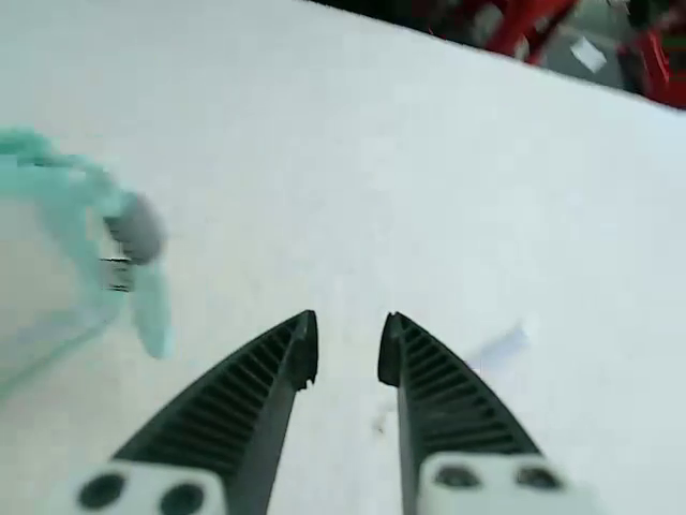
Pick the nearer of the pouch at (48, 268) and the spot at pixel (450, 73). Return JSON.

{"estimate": "pouch at (48, 268)"}

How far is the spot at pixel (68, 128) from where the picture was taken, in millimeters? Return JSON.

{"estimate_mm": 335}

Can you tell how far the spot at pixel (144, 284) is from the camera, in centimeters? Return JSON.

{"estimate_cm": 31.4}

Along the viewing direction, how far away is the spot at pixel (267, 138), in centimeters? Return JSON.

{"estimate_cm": 36.7}

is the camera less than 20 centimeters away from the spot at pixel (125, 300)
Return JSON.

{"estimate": false}

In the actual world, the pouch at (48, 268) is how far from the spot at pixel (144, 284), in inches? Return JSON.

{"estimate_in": 2.2}

